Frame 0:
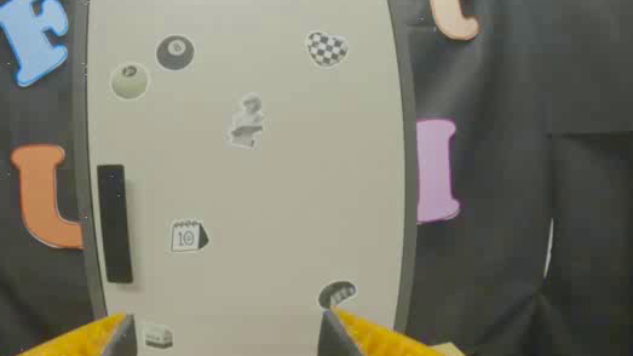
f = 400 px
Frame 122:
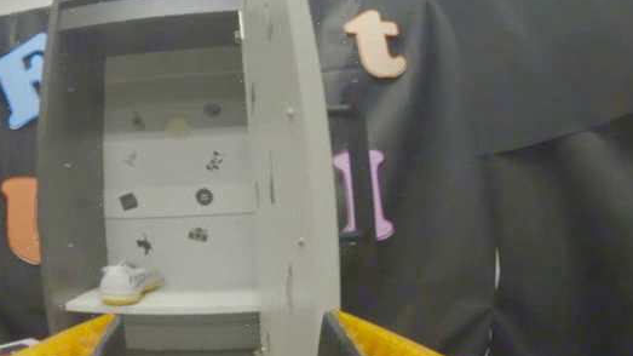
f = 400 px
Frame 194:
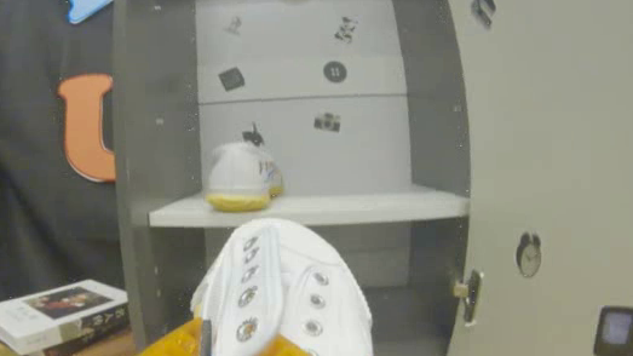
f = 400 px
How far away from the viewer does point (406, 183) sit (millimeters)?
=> I'd say 641 millimetres.
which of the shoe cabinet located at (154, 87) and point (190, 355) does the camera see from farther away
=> The shoe cabinet located at (154, 87) is farther.
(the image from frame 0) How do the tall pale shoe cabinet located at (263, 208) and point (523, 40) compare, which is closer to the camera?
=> The tall pale shoe cabinet located at (263, 208) is closer.
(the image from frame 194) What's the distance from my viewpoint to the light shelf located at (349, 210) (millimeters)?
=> Maybe 393 millimetres.
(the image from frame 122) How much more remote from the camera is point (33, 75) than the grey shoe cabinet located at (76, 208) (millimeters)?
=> I'd say 348 millimetres.
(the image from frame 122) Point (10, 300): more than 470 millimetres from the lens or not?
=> Yes.
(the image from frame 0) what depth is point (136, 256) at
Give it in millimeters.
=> Looks like 405 millimetres.
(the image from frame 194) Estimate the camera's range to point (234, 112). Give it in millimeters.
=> Approximately 637 millimetres.
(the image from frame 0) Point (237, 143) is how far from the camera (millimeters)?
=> About 409 millimetres from the camera.
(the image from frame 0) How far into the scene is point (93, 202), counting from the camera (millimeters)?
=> That's 398 millimetres.
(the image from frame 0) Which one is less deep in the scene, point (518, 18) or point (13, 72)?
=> Point (13, 72) is closest.
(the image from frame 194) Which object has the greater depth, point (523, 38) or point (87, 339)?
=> Farther: point (87, 339)
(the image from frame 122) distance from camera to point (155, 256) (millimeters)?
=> 800 millimetres, roughly.
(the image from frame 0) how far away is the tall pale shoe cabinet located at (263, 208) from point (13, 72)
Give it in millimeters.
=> It comes to 890 millimetres.
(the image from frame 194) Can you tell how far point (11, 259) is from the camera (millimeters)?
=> It's 787 millimetres away.
